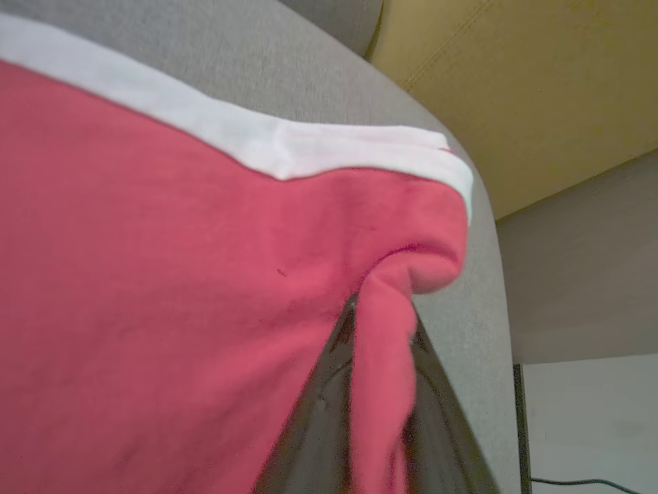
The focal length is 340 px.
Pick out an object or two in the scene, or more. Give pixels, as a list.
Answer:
- folded red garment [106,274]

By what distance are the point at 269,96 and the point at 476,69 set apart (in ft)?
0.748

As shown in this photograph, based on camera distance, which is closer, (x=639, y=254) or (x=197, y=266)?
(x=197, y=266)

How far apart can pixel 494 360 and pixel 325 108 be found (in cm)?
20.0

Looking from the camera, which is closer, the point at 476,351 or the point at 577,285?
the point at 476,351

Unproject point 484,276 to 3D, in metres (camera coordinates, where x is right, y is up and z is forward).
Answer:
(0.121, -0.023, 0.250)

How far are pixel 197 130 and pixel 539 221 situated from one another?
48.4cm

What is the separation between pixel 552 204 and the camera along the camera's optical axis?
0.459m

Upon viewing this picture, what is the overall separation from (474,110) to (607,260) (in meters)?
0.256

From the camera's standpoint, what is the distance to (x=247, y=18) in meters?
0.210

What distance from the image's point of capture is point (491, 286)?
253mm

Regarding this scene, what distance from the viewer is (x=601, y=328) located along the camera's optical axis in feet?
1.275

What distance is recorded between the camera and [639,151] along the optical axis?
353 mm

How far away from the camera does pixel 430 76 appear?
13.37 inches

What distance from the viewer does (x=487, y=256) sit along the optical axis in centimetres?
26.8

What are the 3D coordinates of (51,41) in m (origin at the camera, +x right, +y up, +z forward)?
(-0.106, 0.079, 0.143)

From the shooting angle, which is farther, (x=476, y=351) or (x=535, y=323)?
(x=535, y=323)

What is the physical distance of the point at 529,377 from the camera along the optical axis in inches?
26.09
